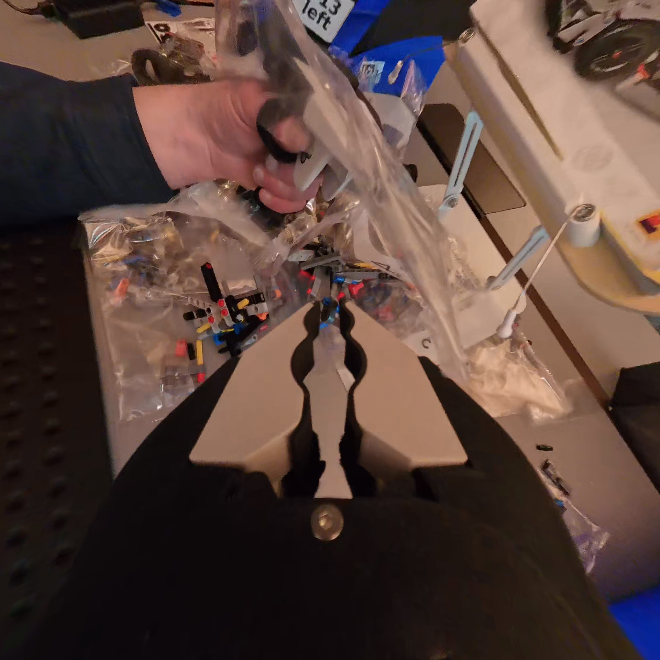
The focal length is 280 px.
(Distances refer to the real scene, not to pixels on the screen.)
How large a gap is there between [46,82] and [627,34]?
415 millimetres

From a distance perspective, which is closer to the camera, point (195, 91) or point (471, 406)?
point (471, 406)

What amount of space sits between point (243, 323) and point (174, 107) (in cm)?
18.8

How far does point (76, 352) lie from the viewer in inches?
9.28

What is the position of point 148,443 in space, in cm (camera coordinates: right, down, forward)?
(-4.3, 2.7, 6.6)

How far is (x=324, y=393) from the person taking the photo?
0.279 metres

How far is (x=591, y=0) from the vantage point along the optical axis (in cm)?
18.6

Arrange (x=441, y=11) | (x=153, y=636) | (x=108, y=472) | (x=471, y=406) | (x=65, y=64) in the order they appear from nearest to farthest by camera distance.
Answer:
1. (x=153, y=636)
2. (x=471, y=406)
3. (x=108, y=472)
4. (x=441, y=11)
5. (x=65, y=64)

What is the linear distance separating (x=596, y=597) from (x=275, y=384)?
76mm

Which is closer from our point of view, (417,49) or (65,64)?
(65,64)

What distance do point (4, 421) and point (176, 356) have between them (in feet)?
0.391

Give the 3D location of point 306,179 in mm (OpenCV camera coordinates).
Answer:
(-17, -106, 195)

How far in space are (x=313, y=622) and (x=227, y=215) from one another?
34.5 cm

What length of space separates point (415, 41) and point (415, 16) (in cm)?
16.1

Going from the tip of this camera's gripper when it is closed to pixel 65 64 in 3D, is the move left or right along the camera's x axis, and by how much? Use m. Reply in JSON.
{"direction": "left", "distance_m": 0.353}

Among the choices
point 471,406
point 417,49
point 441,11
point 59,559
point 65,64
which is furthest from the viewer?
point 417,49

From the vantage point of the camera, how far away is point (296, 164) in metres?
0.204

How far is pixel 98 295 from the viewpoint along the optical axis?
27.0 centimetres

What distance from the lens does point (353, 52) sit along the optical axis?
377mm

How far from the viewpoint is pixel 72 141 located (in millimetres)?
221

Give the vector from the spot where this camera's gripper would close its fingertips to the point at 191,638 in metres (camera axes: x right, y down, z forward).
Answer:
(-0.019, 0.057, -0.115)

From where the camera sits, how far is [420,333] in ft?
1.013

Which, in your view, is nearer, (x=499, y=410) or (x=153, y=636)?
(x=153, y=636)

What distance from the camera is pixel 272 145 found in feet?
0.677

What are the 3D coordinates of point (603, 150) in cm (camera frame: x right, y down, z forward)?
(17.7, -11.6, 17.9)

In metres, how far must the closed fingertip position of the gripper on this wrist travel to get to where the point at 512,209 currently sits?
0.449

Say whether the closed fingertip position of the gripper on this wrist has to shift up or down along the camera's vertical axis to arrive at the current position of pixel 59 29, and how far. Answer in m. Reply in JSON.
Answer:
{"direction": "up", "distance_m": 0.409}
